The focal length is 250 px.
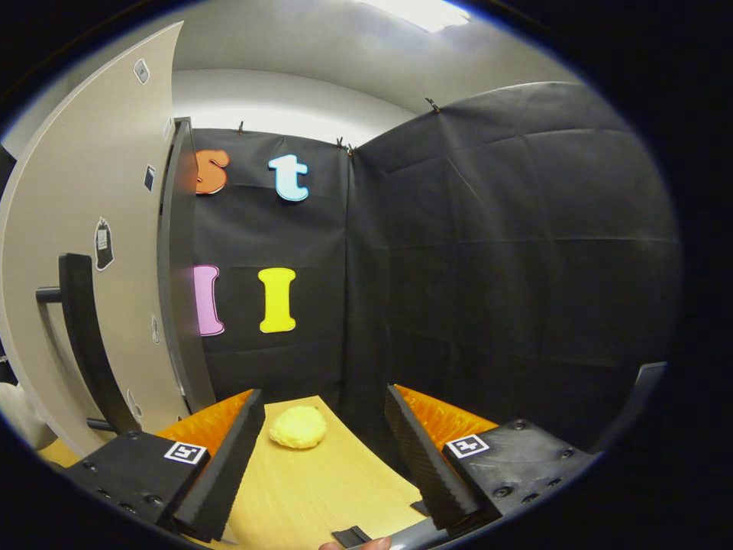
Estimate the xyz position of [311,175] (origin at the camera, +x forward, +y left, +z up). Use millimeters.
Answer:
(927, 211, 475)

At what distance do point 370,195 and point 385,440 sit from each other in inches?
42.44

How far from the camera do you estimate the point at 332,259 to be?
0.966 metres

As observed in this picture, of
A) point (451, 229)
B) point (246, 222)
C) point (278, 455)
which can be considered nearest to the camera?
point (278, 455)

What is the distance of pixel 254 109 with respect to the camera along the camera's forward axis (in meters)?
0.806

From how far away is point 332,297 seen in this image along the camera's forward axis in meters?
0.965

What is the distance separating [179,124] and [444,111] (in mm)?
746

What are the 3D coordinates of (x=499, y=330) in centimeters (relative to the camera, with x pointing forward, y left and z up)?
(52.5, -33.3, -14.7)

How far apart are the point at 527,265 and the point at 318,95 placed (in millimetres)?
1381

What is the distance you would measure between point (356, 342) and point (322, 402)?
310mm

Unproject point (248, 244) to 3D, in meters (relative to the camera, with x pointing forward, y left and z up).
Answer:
(0.783, 0.411, 0.124)

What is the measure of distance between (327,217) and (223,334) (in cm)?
65.0

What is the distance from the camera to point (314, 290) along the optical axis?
3.035 ft

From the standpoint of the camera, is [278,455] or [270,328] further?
[270,328]

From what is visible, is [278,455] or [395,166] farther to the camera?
[395,166]

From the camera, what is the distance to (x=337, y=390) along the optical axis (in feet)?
3.215

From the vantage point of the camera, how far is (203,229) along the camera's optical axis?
2.238 ft

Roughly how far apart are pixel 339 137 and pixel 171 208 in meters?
1.039

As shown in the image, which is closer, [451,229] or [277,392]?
[451,229]

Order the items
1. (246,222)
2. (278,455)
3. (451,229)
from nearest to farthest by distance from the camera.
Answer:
(278,455), (451,229), (246,222)

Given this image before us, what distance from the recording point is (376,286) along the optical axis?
2.820ft

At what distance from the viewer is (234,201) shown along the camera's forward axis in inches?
29.37

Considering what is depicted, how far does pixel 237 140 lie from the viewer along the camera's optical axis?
2.411 ft
